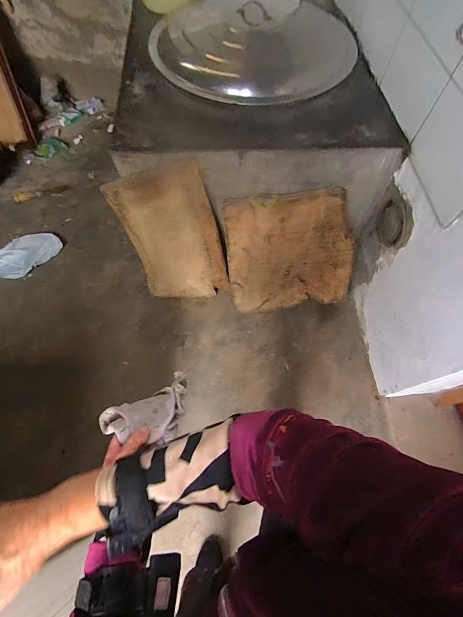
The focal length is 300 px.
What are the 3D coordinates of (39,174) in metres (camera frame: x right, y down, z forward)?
(-1.220, -0.853, 1.907)

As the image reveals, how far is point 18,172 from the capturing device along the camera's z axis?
1.915m

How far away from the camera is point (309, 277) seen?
128.5 centimetres

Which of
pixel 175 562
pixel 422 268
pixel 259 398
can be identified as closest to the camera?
pixel 175 562

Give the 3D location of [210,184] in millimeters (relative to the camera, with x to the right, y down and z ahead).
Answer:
(-72, -419, 1010)

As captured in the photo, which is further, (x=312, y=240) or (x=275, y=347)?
(x=275, y=347)

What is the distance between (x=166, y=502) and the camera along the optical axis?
26.3 centimetres

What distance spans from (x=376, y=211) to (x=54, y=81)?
7.591 feet

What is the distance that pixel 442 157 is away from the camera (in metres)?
0.802

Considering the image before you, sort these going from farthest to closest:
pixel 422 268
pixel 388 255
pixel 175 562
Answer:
pixel 388 255 → pixel 422 268 → pixel 175 562

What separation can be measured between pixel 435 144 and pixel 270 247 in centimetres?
56.7

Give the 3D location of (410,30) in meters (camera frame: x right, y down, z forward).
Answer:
(0.557, -0.867, 0.934)

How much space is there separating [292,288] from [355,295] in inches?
12.13

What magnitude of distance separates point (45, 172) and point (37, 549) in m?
2.236

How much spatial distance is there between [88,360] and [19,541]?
120.5 centimetres

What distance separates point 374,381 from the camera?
126.9cm

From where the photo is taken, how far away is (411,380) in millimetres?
1017

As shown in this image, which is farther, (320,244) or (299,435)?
(320,244)

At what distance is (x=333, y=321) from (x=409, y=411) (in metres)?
0.474

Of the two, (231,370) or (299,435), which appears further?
(231,370)

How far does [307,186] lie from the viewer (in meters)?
1.015

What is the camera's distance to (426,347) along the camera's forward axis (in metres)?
0.931

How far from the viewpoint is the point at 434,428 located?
124.3 centimetres
